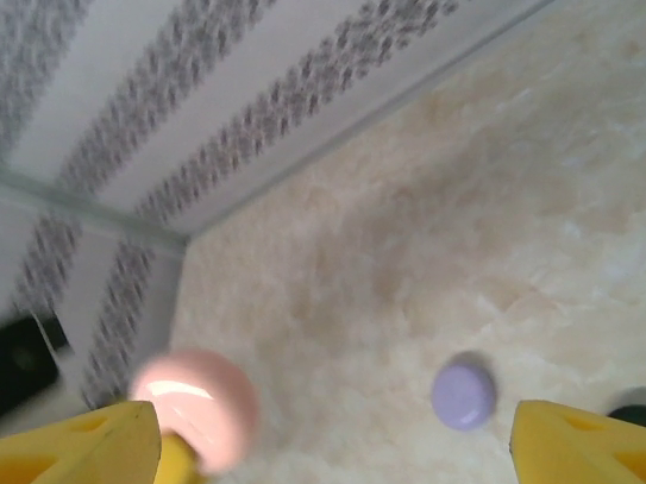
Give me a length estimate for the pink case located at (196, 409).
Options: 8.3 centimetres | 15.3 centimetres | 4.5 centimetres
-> 4.5 centimetres
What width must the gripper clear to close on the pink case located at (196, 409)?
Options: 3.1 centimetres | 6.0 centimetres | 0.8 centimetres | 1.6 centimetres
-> 3.1 centimetres
